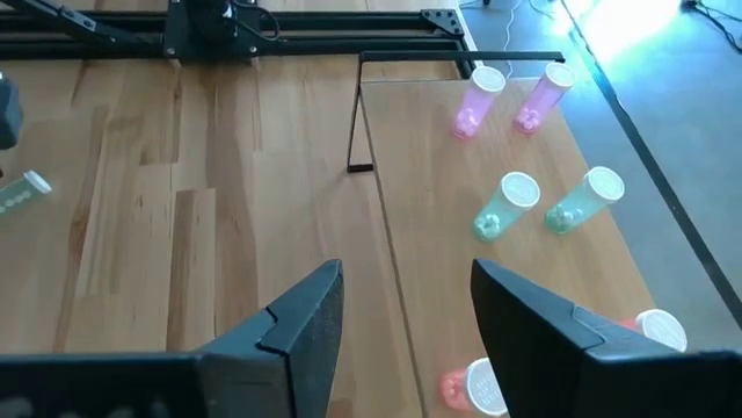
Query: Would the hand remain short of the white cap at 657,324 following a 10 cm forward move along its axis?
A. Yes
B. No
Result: B
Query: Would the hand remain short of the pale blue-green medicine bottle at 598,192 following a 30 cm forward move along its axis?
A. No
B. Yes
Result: A
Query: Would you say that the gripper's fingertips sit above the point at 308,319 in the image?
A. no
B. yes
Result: B
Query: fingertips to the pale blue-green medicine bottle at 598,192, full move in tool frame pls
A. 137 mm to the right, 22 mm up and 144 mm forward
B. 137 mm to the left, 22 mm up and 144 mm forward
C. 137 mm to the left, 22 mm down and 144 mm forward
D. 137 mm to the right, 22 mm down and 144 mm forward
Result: D
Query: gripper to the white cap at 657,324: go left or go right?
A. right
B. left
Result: A
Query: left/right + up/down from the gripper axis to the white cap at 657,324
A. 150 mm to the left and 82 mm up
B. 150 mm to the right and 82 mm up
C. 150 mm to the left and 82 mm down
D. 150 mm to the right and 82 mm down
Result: D
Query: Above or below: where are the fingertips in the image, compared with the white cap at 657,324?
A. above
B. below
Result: A
